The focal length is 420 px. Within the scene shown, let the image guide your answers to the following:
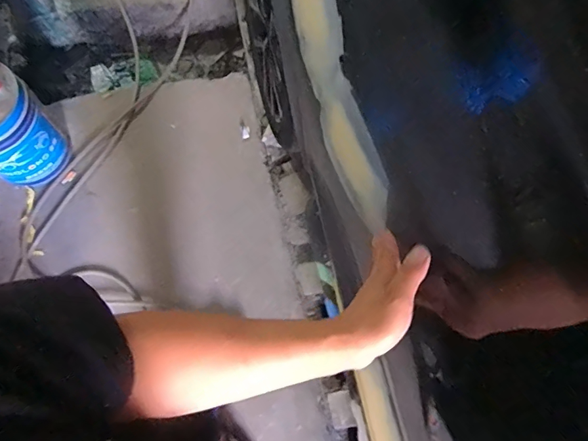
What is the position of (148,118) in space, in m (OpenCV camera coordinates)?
(-0.531, -0.373, 1.502)

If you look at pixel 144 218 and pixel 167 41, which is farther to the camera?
pixel 167 41

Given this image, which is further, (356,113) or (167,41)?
(167,41)

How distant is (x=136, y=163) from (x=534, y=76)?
1337 mm

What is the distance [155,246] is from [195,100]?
0.551m

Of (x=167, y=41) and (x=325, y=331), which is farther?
(x=167, y=41)

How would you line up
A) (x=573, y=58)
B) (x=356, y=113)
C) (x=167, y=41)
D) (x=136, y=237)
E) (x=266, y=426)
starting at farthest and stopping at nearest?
(x=167, y=41) > (x=136, y=237) > (x=266, y=426) > (x=356, y=113) > (x=573, y=58)

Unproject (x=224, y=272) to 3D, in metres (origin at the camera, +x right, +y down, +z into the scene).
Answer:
(-0.235, 0.176, 1.407)

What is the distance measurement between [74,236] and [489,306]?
133.8 cm

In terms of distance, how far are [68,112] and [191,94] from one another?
0.448m

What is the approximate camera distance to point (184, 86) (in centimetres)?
153.6

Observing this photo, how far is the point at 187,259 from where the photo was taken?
1.423 metres

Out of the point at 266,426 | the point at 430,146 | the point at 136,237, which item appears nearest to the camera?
the point at 430,146

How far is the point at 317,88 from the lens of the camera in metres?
0.634

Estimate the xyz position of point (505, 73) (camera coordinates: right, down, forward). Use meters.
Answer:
(0.195, -0.137, 0.405)

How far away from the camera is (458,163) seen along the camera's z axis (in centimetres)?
42.9

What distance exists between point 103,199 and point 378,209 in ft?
3.944

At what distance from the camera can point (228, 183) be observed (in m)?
1.505

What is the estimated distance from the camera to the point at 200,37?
1810 mm

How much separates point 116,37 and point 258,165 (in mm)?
901

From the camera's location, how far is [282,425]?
1.290 m

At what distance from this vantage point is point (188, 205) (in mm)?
1481

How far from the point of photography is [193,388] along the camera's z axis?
0.363m
